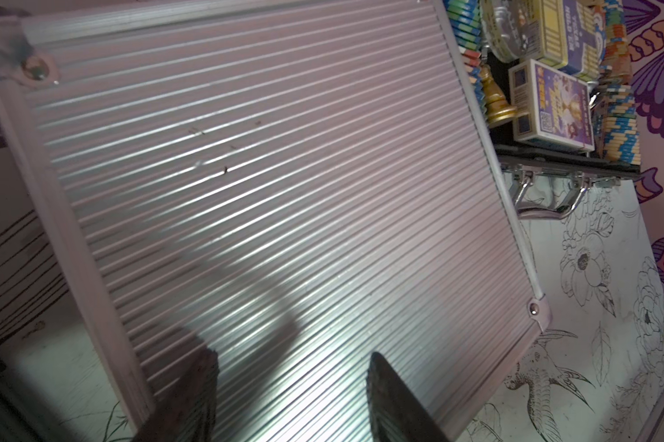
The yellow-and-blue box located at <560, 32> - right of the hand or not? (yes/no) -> Yes
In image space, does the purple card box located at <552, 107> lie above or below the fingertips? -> The purple card box located at <552, 107> appears above the fingertips in the 2D image.
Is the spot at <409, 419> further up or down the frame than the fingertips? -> The spot at <409, 419> is further down in the frame.
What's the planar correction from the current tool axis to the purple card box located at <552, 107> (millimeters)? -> You'd move 213 millimeters to the right and 42 millimeters up.
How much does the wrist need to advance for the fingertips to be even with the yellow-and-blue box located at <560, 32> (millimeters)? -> Something like 231 millimeters.
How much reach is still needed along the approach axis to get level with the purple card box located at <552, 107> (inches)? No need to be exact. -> 7 inches.
